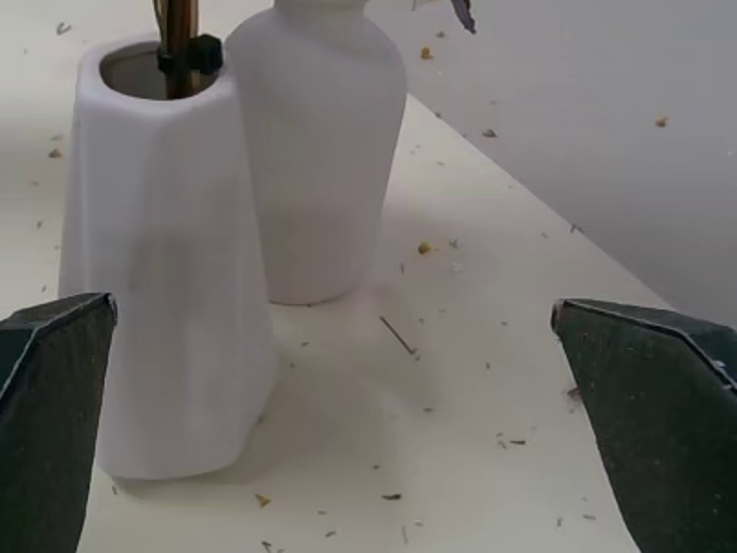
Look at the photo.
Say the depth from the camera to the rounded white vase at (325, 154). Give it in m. 0.267 m
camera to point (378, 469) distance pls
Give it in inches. 10.6 in
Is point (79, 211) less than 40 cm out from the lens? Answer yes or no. yes
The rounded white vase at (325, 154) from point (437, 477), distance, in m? 0.125 m
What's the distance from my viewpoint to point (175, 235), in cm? 18.4 cm
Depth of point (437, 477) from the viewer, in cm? 27.2 cm
